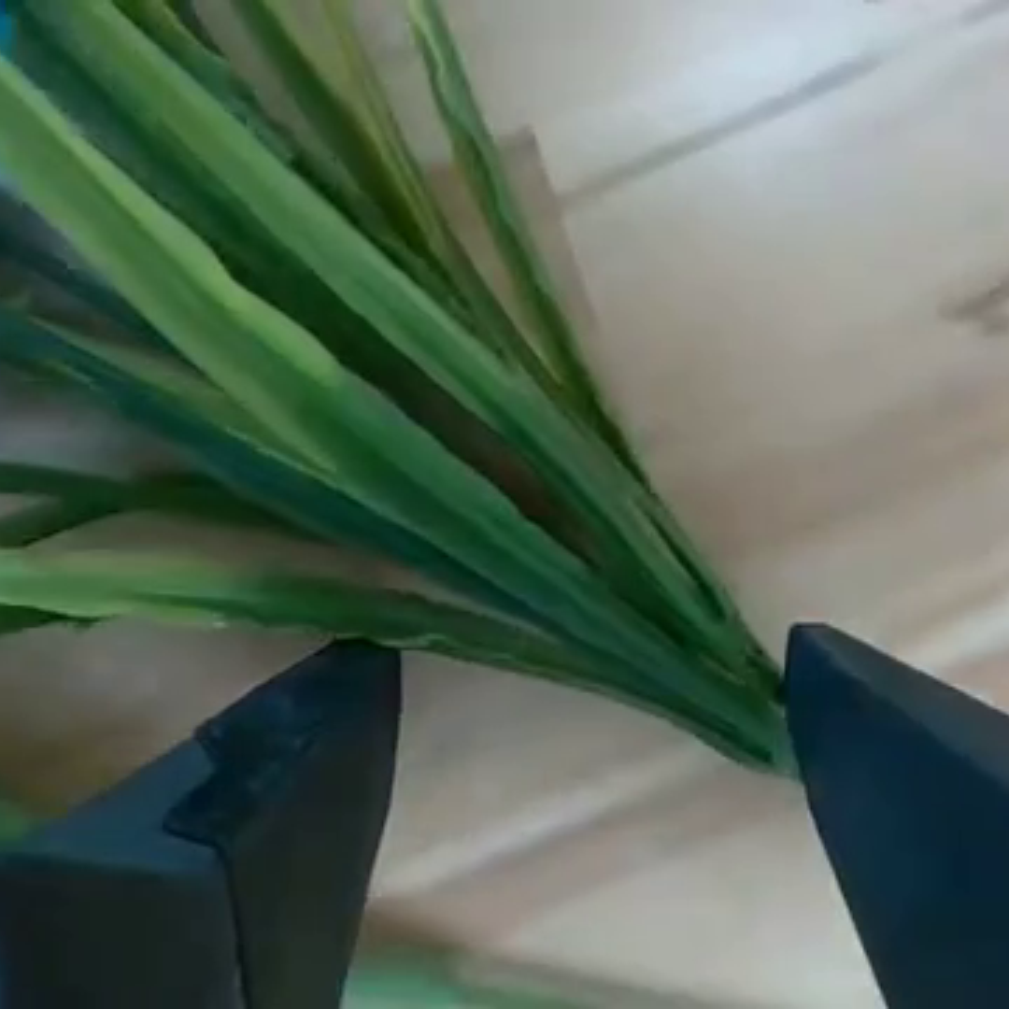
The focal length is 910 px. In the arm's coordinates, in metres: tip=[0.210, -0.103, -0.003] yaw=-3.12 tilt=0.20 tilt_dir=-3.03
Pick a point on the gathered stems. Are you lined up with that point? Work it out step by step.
Gathered stems: at (699, 660)
Spot straight below the gripper: (605, 672)
Gap right in the picture ≈ 0.011 m
Gap up in the picture ≈ 0.002 m
Picture right, in the arm's axes = (cos(yaw), sin(yaw)) = (cos(-3.12), sin(-3.12)) = (-1.000, -0.022)
Picture up, in the arm's axes = (-sin(yaw), cos(yaw)) = (0.022, -1.000)
Move = gap right * picture right + gap up * picture up = 0.011 * (-1.000, -0.022) + 0.002 * (0.022, -1.000) = (-0.011, -0.002) m
Target = tip + move = (0.210, -0.103) + (-0.011, -0.002) = (0.199, -0.105) m
Length of the move = sqrt((-0.011)^2 + (-0.002)^2) = 0.011 m
Lined up (within 0.02 m)? 0.011 < 0.02, so yes
